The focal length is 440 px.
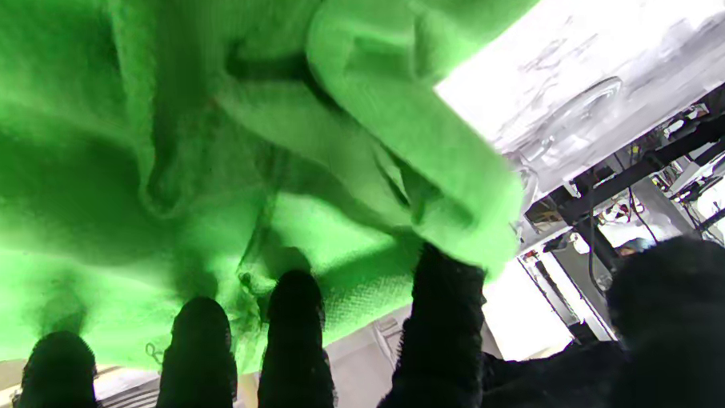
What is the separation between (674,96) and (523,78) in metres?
0.44

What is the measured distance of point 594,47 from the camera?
258 mm

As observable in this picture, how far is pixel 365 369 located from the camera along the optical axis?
2.764ft

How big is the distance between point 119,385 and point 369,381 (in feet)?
1.66

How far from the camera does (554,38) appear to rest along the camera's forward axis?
21.8 cm

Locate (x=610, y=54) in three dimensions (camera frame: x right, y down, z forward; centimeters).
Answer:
(14.6, -9.1, 28.5)

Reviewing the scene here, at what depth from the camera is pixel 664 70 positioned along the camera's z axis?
411 millimetres

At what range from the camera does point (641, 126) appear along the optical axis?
0.69m

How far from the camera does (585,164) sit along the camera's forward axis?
760mm

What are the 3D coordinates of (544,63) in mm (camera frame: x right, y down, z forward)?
(91, -72, 239)

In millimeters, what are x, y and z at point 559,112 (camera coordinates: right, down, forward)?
(141, -67, 343)

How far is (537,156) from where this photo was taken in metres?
0.42

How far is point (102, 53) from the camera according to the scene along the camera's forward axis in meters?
0.07

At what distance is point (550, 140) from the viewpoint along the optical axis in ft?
1.34
